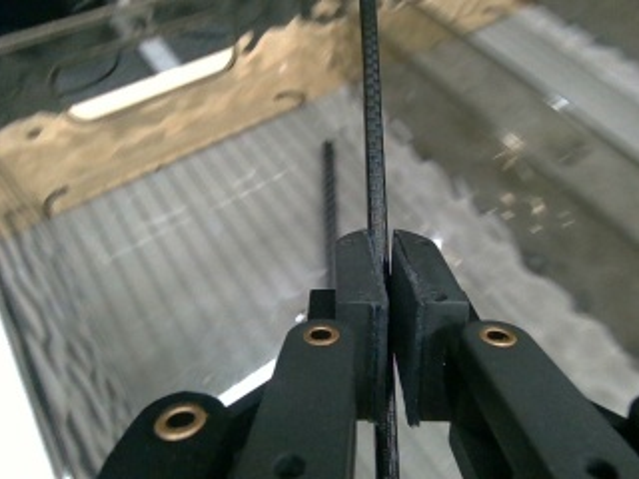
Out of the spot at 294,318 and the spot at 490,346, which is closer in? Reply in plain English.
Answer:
Should be the spot at 490,346.
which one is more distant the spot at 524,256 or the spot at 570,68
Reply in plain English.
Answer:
It would be the spot at 570,68.
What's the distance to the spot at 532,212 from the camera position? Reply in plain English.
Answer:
The camera is 17.9 cm from the spot at 532,212.
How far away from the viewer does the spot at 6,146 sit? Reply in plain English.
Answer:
Maybe 19.4 cm.
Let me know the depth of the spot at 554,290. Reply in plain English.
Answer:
Close to 19.6 cm.
